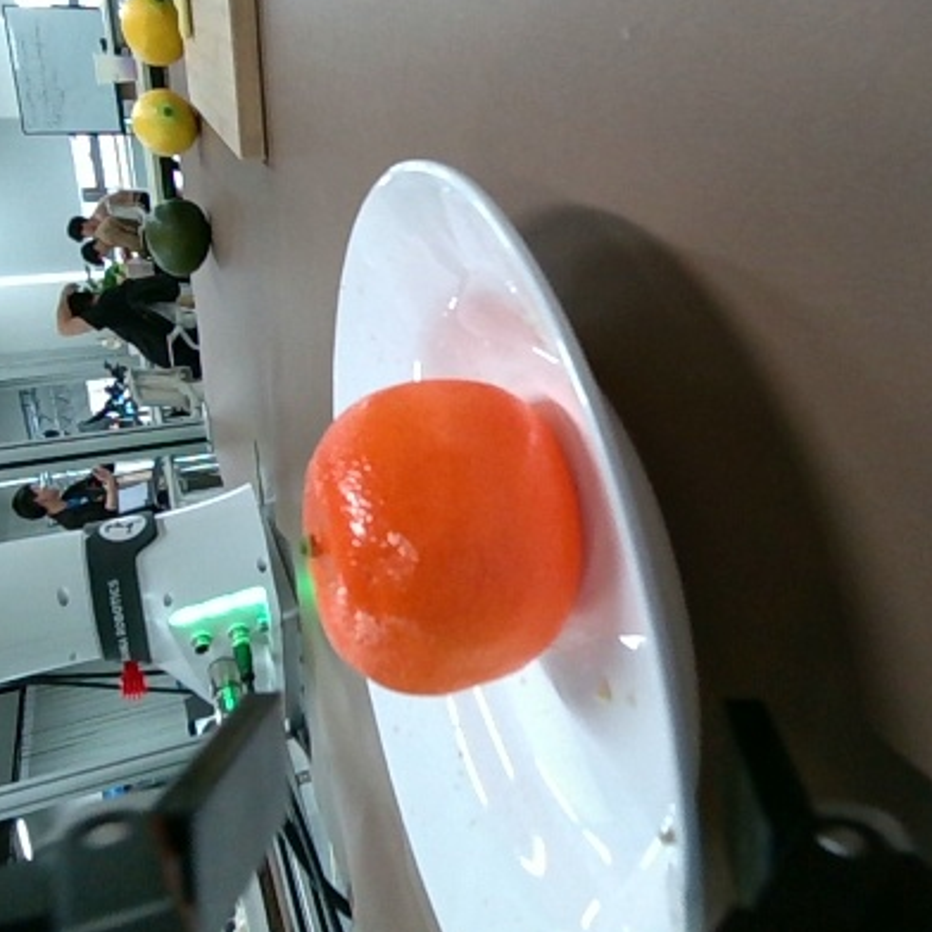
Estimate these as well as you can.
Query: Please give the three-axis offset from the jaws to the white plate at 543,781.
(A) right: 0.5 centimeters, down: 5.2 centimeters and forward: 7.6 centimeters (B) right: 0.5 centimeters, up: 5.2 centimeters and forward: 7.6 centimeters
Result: (A)
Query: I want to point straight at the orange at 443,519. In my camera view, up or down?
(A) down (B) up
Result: (B)
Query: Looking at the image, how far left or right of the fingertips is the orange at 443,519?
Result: Left: 1.4 centimeters
